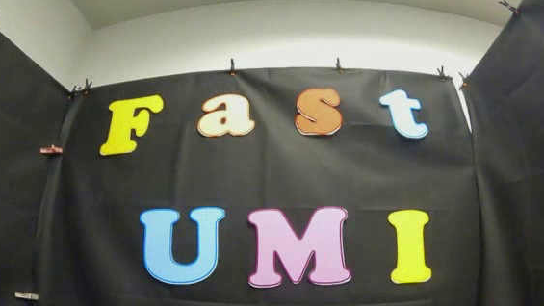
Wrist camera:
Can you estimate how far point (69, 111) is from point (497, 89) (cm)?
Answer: 212.3
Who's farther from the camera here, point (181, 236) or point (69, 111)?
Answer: point (69, 111)
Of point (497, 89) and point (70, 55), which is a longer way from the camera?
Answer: point (70, 55)
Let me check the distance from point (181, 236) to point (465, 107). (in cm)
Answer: 154.3
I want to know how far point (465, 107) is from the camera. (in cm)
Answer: 145.5
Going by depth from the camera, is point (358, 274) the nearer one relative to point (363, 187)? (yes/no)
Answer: yes
